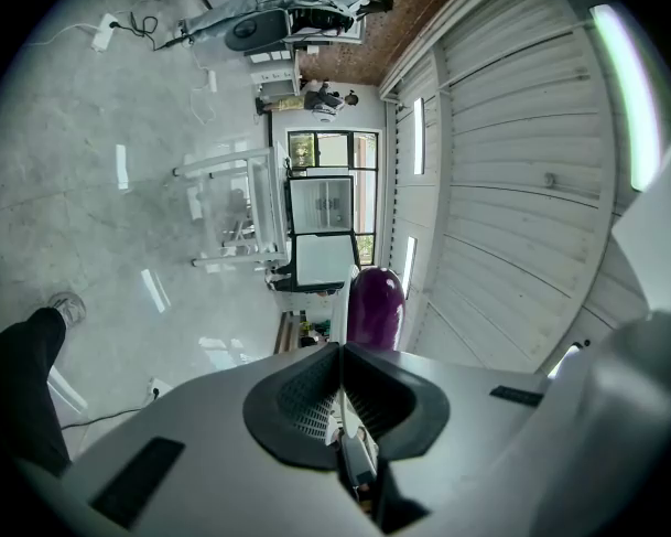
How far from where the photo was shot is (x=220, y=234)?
5.020ft

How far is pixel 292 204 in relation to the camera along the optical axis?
1139mm

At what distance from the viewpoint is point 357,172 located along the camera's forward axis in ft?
12.569

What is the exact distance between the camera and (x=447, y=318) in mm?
2369

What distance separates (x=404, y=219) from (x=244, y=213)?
3213 millimetres

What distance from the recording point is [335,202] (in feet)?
4.486

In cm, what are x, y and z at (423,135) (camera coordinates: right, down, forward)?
(130.1, -196.1, 187.0)

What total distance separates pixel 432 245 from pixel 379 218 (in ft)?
6.766

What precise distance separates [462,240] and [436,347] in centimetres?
194.9

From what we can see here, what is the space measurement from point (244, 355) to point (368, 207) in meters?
4.168

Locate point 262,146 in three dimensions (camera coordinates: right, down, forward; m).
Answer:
(-1.474, -2.455, 2.732)

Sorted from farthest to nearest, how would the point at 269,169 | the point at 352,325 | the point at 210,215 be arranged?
the point at 210,215, the point at 269,169, the point at 352,325

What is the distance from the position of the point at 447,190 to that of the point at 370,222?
97.86 inches

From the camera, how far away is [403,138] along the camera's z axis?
2.962 m

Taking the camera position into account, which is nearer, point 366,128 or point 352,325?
point 352,325

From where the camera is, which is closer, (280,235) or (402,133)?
(280,235)

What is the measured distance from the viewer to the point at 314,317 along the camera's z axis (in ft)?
15.357

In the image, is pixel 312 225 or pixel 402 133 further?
pixel 402 133

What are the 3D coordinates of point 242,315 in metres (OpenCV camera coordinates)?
(-1.150, 0.597, 1.894)

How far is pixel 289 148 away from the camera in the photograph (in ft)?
11.187

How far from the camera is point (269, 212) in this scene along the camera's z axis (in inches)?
54.45

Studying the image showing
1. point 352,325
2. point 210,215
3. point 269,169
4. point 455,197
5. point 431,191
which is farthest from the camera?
point 431,191

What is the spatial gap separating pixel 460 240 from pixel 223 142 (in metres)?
3.292
